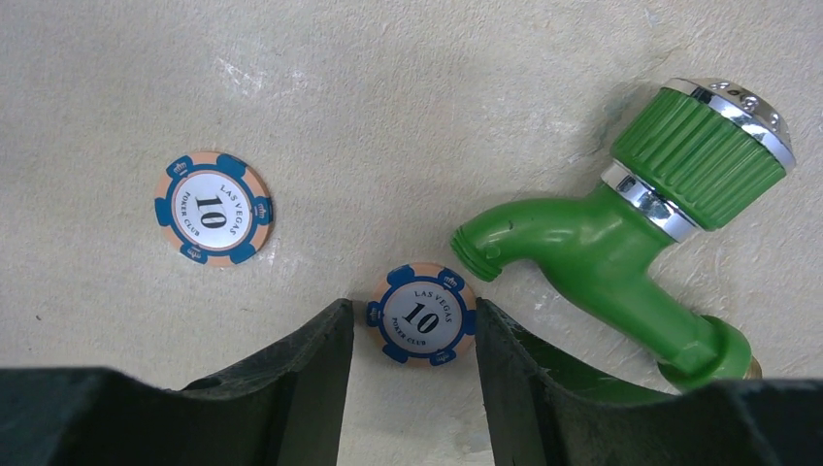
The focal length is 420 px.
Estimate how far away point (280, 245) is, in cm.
14.8
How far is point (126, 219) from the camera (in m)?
0.148
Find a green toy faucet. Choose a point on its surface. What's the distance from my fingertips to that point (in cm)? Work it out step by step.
Where the fingertips would meet: pixel (413, 313), depth ≈ 14.8 cm
Green toy faucet: pixel (701, 150), depth ≈ 10.1 cm
Forward = object depth - fingertip depth = 10.1 - 14.8 = -4.7 cm
Right of the fingertips ≈ 7.0 cm
Down from the fingertips ≈ -4.7 cm
Total distance = sqrt(forward^2 + right^2 + down^2) = sqrt((-4.7)^2 + 7.0^2 + (-4.7)^2) = 9.7 cm
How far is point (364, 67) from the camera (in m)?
0.132
